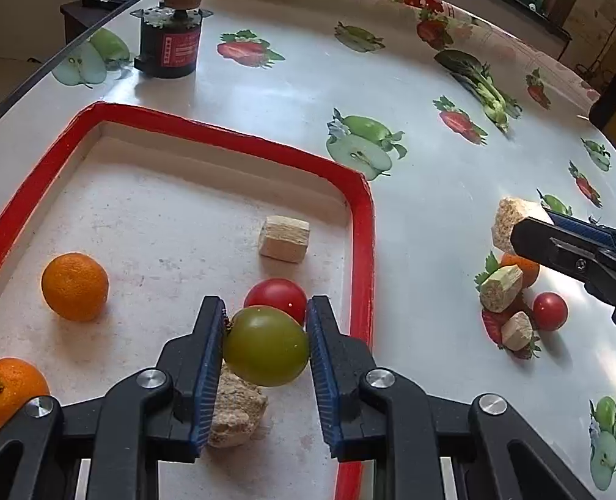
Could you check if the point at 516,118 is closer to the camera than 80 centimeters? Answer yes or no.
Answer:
yes
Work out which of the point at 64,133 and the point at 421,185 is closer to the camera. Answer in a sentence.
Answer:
Comparing the point at 64,133 and the point at 421,185, the smaller distance from the camera belongs to the point at 64,133.
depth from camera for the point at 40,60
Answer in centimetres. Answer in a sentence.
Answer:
The point at 40,60 is at a depth of 131.1 centimeters.
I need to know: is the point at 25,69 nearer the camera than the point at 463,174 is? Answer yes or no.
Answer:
no
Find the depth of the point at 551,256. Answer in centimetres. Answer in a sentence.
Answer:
The point at 551,256 lies at roughly 14.7 centimeters from the camera.
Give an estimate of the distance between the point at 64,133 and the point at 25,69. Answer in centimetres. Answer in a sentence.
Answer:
The vector from the point at 64,133 to the point at 25,69 has a length of 178.0 centimeters.
